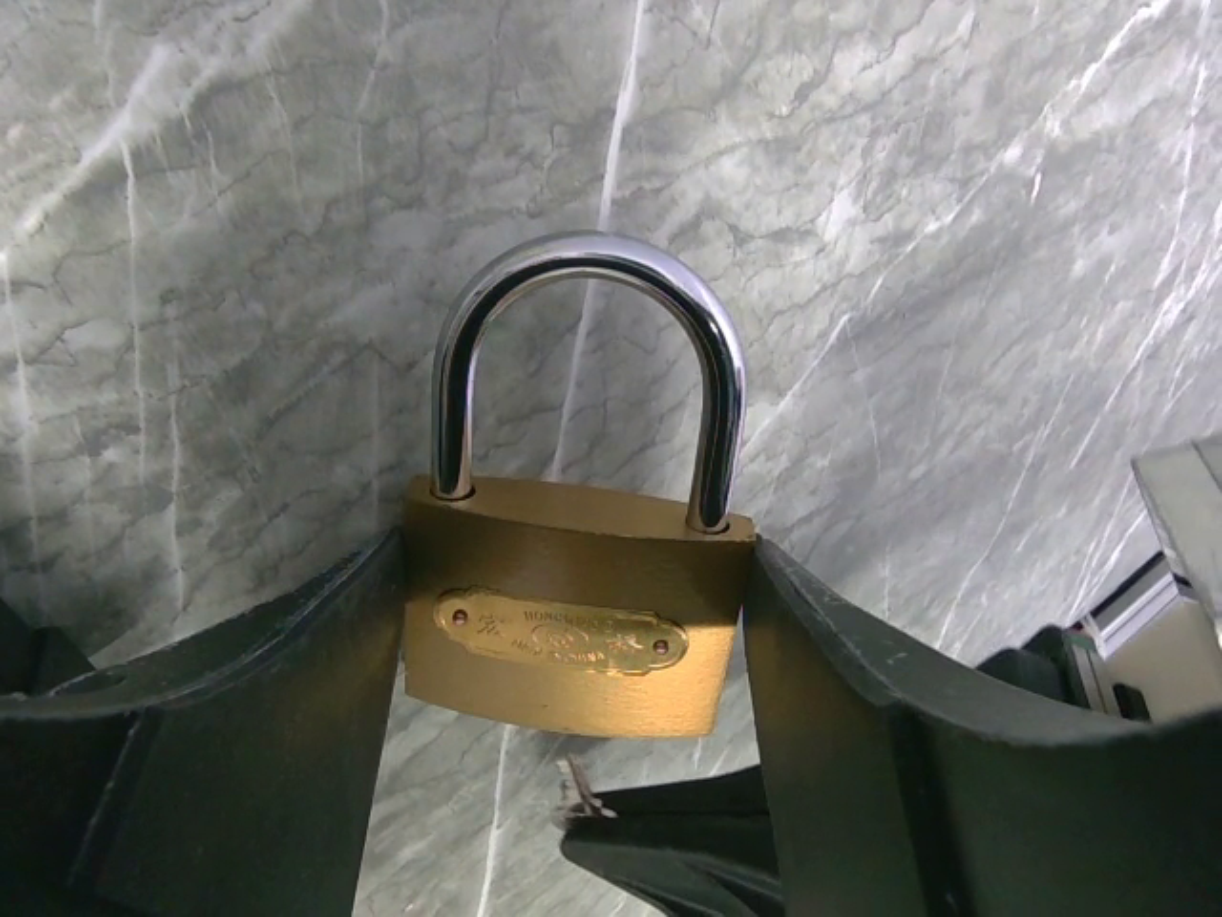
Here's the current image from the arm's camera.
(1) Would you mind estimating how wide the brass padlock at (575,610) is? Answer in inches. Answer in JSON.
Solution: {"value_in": 2.1}
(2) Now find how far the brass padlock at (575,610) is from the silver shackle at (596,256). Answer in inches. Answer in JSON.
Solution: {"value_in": 2.5}
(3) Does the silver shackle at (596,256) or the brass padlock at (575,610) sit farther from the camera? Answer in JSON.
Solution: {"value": "brass padlock"}
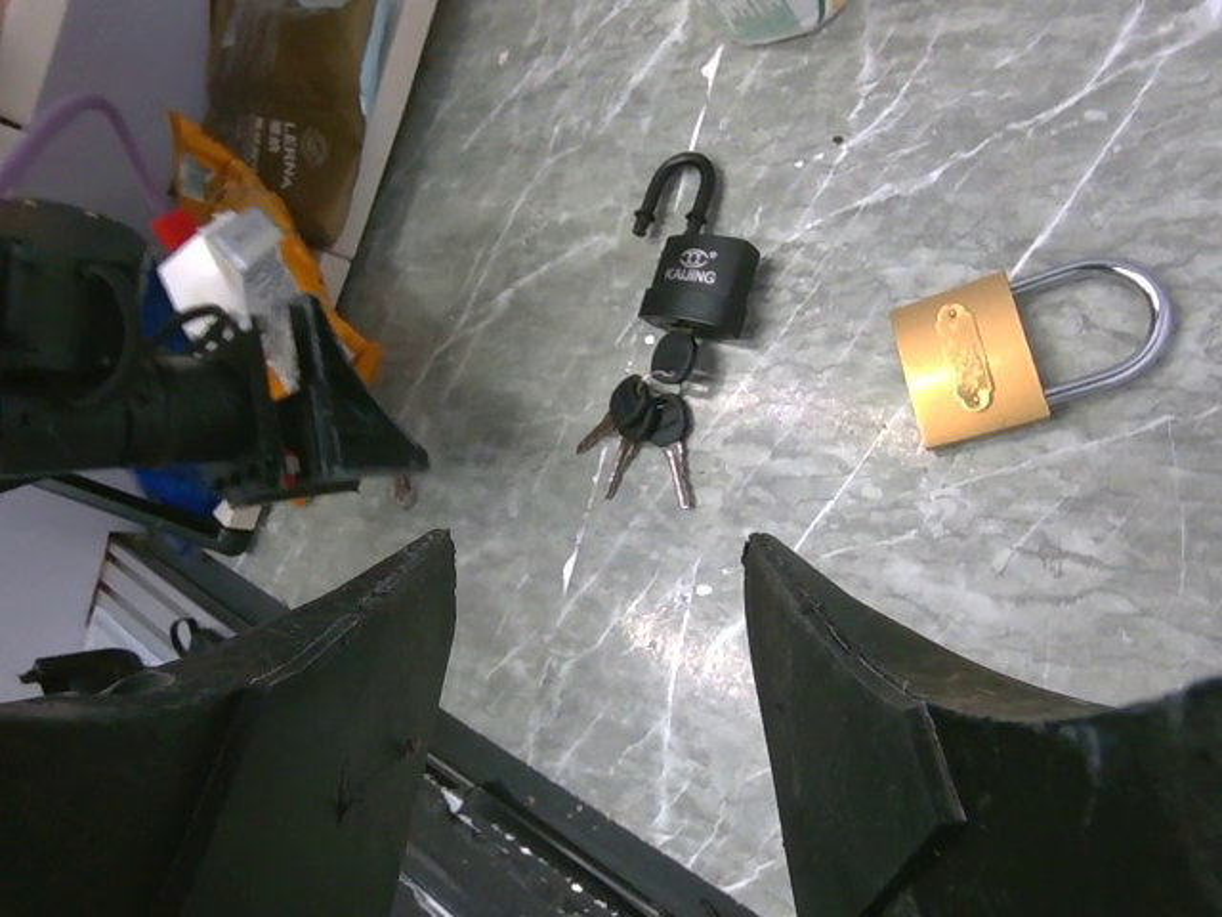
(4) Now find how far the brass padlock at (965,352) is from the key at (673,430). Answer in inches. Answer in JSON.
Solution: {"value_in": 5.9}
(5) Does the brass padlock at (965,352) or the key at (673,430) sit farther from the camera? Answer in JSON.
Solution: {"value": "key"}
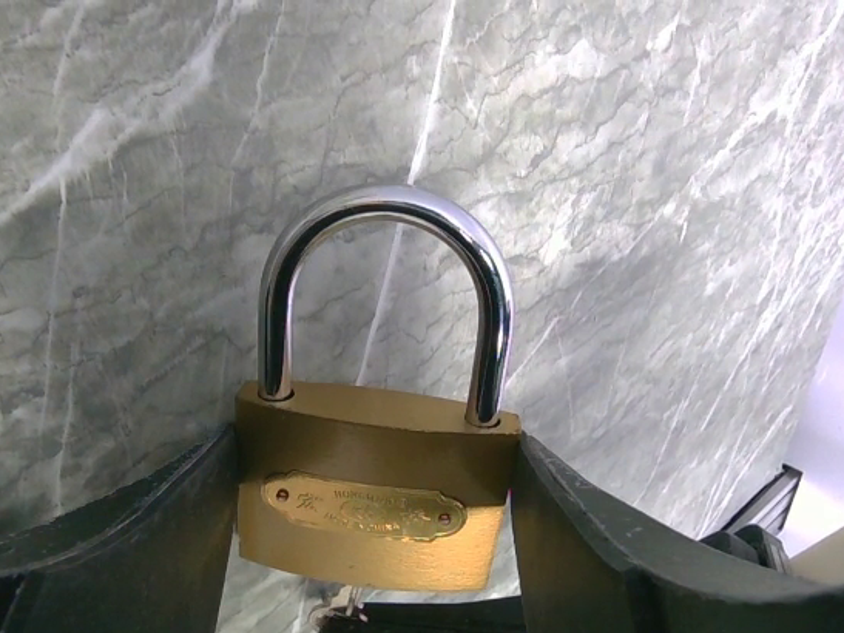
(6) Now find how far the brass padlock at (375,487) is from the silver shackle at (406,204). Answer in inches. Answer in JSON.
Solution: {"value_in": 2.5}
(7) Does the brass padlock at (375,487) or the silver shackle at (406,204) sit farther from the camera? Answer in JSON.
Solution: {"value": "brass padlock"}
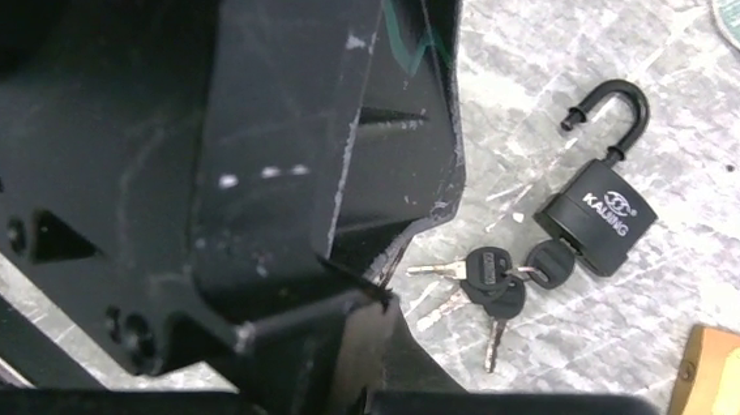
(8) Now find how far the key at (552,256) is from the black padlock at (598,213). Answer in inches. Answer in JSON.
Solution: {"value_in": 1.4}
